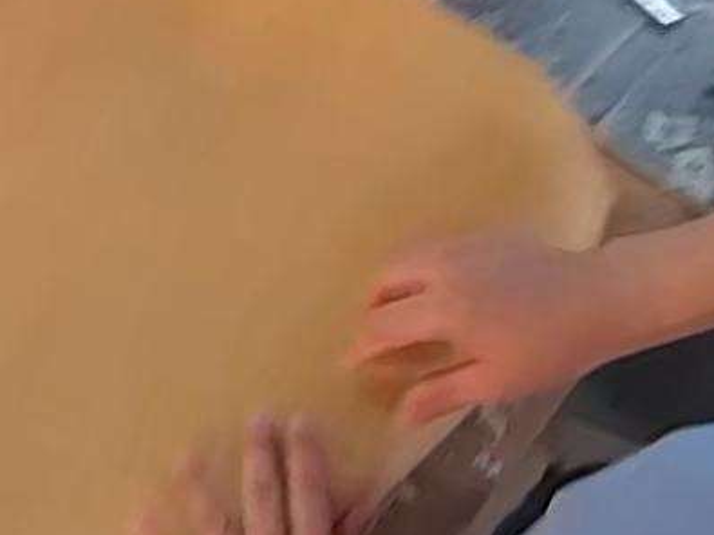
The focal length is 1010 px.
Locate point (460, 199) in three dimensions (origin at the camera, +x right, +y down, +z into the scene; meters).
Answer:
(0.064, -0.044, 0.665)

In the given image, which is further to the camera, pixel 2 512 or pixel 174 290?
pixel 174 290

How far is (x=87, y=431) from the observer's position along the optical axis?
589 mm

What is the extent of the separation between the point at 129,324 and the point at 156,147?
11.5 cm

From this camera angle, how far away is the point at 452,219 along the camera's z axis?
663mm

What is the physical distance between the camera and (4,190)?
611 mm

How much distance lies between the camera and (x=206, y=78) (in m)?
0.64

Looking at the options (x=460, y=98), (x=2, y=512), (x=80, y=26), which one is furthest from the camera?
(x=460, y=98)

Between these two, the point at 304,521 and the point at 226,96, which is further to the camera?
the point at 226,96

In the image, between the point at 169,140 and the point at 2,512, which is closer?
the point at 2,512

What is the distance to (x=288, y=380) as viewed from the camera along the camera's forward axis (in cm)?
63.1

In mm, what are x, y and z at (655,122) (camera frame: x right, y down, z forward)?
(319, -158, 1149)

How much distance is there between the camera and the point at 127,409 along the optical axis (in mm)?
602

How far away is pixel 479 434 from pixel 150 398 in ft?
0.72

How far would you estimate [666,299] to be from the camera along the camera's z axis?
1.810 feet

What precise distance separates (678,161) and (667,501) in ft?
2.62

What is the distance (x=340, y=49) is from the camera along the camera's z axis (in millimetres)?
664

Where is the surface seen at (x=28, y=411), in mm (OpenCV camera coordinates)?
(-196, 86, 580)

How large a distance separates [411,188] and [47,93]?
240 millimetres

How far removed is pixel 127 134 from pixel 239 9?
0.11m

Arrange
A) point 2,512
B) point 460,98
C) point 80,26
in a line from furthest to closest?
point 460,98 → point 80,26 → point 2,512

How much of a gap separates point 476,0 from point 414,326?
69.9 centimetres

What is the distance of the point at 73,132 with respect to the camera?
62.5 cm
